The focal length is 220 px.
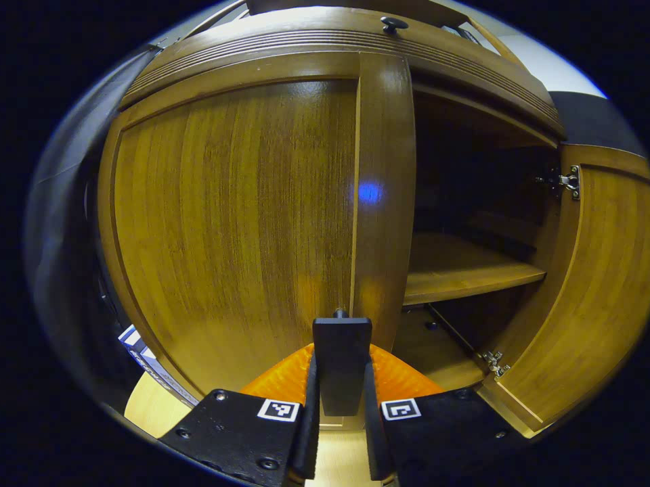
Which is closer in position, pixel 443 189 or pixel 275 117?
pixel 275 117

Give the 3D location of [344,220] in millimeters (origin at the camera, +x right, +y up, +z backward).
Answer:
(13, 16, -136)

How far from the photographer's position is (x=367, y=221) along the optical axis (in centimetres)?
12.7

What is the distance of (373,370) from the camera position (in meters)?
0.09

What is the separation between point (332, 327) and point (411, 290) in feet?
0.33

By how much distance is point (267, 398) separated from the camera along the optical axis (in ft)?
0.21

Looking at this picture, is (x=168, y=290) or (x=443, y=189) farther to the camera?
(x=443, y=189)

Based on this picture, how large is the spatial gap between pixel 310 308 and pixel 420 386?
10.4cm

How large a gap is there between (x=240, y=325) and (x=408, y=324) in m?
0.49

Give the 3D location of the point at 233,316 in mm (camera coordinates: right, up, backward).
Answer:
(-79, -69, -163)

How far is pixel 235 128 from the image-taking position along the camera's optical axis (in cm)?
11.9

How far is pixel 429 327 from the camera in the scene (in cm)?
48.0

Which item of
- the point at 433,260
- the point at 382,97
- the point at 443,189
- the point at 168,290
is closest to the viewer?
the point at 382,97

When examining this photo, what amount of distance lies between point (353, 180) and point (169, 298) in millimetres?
195

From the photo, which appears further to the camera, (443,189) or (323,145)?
(443,189)

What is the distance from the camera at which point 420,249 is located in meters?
0.31

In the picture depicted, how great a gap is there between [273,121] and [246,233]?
88 millimetres

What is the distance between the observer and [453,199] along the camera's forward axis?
42.0 cm

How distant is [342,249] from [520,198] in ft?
1.03

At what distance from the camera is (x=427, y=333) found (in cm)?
46.3

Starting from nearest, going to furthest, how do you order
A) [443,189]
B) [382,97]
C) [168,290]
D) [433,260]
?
1. [382,97]
2. [168,290]
3. [433,260]
4. [443,189]

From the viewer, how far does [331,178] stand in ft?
0.42

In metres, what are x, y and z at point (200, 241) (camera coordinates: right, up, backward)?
(-0.093, 0.002, -0.143)
